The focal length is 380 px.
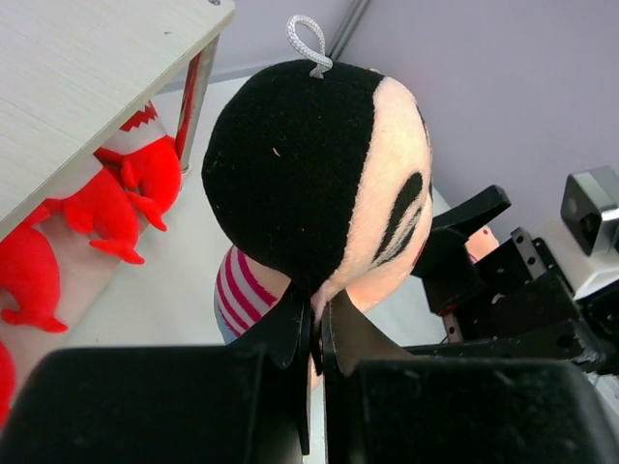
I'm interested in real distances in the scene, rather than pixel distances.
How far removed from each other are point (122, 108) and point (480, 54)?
2.502 ft

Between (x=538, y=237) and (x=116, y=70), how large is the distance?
1.105ft

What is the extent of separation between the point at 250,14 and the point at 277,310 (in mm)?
790

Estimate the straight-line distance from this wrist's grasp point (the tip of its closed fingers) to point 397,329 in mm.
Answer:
603

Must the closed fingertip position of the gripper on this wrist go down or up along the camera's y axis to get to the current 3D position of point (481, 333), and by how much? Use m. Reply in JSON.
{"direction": "down", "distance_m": 0.055}

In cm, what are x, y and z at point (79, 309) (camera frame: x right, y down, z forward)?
(-28.8, 9.5, 45.9)

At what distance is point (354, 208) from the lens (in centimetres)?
10.5

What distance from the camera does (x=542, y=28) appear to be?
0.693 metres

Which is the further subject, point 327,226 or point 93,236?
point 93,236

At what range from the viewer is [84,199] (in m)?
0.460

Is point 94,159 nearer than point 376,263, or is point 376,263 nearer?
point 376,263

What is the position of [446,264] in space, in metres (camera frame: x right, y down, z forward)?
(0.108, 0.026, 0.309)

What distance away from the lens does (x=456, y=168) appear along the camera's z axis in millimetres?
931

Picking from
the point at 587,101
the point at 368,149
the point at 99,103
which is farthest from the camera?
the point at 587,101

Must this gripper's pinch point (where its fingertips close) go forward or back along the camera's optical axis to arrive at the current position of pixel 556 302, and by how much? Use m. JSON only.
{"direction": "forward", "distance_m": 0.076}

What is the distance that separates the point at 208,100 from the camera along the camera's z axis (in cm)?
77.9

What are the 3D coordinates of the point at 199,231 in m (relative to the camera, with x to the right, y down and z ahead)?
(-0.193, -0.002, 0.636)

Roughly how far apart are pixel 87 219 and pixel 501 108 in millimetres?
799

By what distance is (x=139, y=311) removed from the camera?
54.2 cm

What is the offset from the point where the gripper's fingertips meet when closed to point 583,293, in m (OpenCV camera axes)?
(0.168, 0.019, 0.085)

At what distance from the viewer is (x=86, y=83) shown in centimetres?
27.4

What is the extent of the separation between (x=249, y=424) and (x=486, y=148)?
939 millimetres

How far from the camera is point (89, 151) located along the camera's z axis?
0.856 ft

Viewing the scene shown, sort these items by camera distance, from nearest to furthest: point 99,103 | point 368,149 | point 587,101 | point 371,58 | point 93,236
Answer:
point 368,149 → point 99,103 → point 93,236 → point 587,101 → point 371,58

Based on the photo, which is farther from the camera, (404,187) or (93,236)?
(93,236)

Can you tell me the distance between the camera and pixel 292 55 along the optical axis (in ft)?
3.067

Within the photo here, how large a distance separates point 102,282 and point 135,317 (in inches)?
3.11
